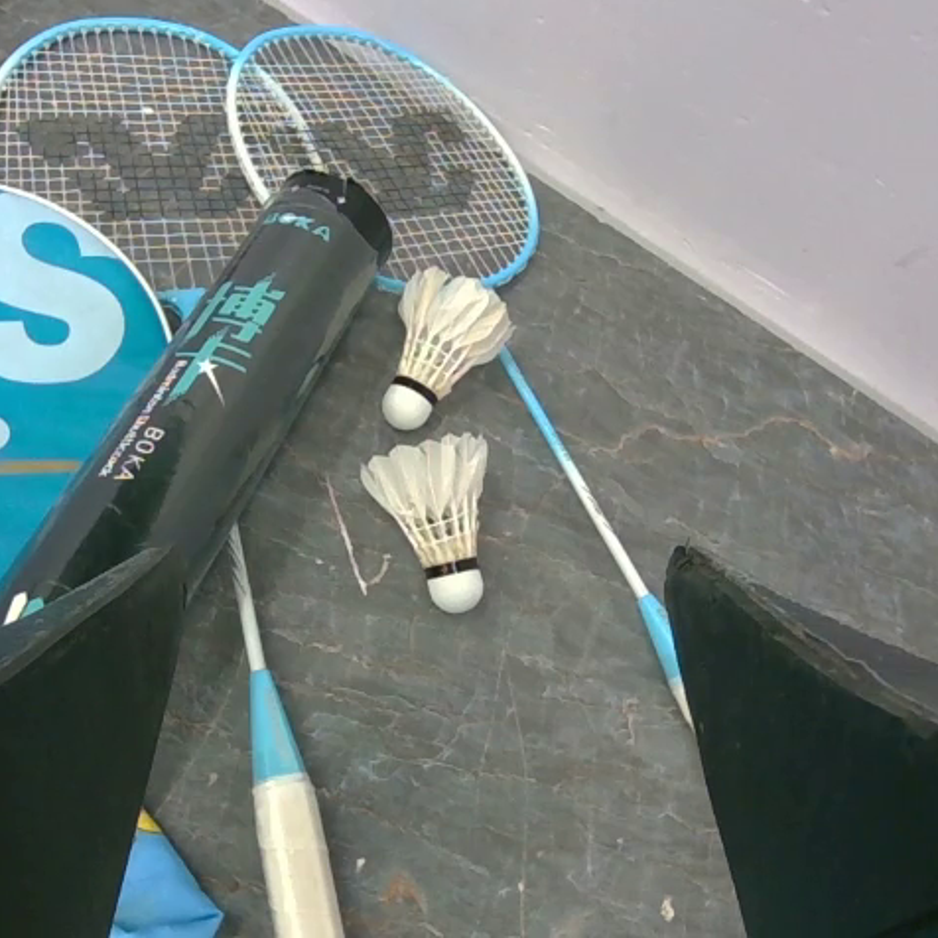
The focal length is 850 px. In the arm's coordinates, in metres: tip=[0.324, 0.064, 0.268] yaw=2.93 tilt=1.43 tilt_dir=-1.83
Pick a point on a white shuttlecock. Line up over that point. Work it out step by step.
White shuttlecock: at (422, 479)
Going straight down, the gripper lands at: (271, 794)
Gap right in the picture ≈ 0.055 m
Gap up in the picture ≈ 0.140 m
Picture right, in the arm's axes = (cos(yaw), sin(yaw)) = (cos(2.93), sin(2.93)) = (-0.978, 0.210)
Picture up, in the arm's axes = (-sin(yaw), cos(yaw)) = (-0.210, -0.978)
Move = gap right × picture right + gap up × picture up = 0.055 × (-0.978, 0.210) + 0.140 × (-0.210, -0.978) = (-0.083, -0.125) m
Goal = tip + move = (0.324, 0.064) + (-0.083, -0.125) = (0.241, -0.061) m
Distance to move = √((-0.083)² + (-0.125)²) = 0.150 m
Lined up already (within 0.02 m)? 0.150 ≥ 0.02, so no
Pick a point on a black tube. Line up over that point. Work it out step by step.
Black tube: at (168, 479)
Going straight down, the gripper lands at: (271, 794)
Gap right in the picture ≈ -0.056 m
Gap up in the picture ≈ 0.106 m
Picture right, in the arm's axes = (cos(yaw), sin(yaw)) = (cos(2.93), sin(2.93)) = (-0.978, 0.210)
Picture up, in the arm's axes = (-sin(yaw), cos(yaw)) = (-0.210, -0.978)
Move = gap right × picture right + gap up × picture up = -0.056 × (-0.978, 0.210) + 0.106 × (-0.210, -0.978) = (0.033, -0.115) m
Goal = tip + move = (0.324, 0.064) + (0.033, -0.115) = (0.357, -0.051) m
Distance to move = √(0.033² + (-0.115)²) = 0.120 m
Lined up already (within 0.02 m)? 0.120 ≥ 0.02, so no
